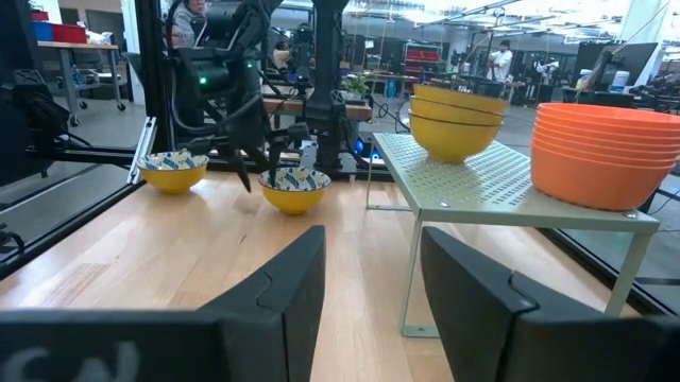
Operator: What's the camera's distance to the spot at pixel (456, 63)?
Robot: 373.1 cm
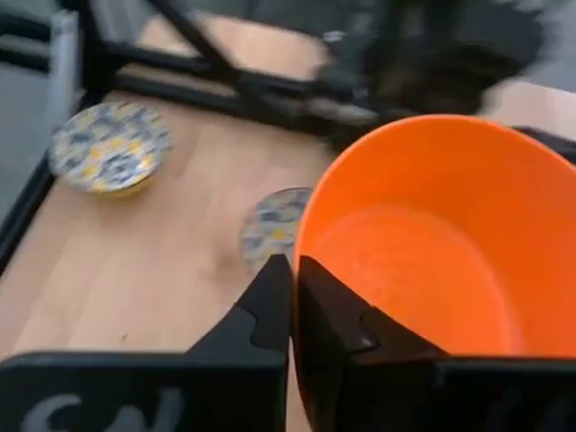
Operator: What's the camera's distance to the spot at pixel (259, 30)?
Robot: 60.9 cm
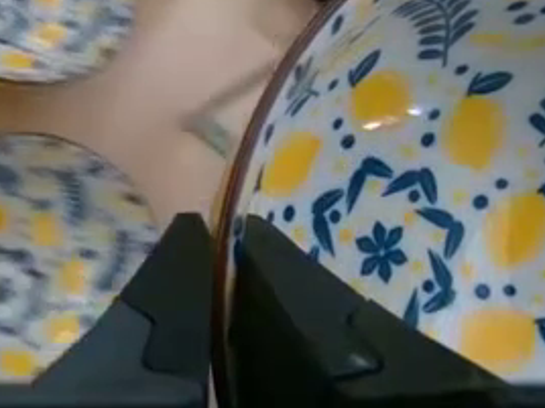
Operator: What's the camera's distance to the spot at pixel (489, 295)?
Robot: 16.9 cm
